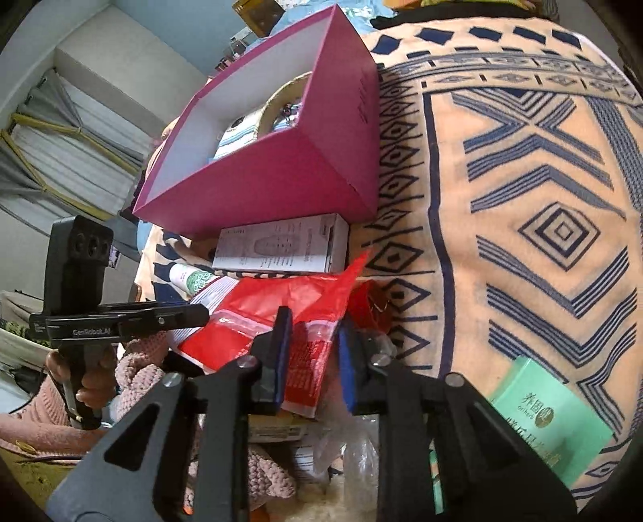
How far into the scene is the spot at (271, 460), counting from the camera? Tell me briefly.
10.1 centimeters from the camera.
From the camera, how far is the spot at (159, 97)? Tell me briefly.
It's roughly 175.8 centimeters from the lens.
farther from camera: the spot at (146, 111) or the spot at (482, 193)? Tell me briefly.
Looks like the spot at (146, 111).
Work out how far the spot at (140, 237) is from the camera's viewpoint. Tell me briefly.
Maybe 94.9 centimeters.
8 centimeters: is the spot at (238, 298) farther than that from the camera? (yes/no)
yes
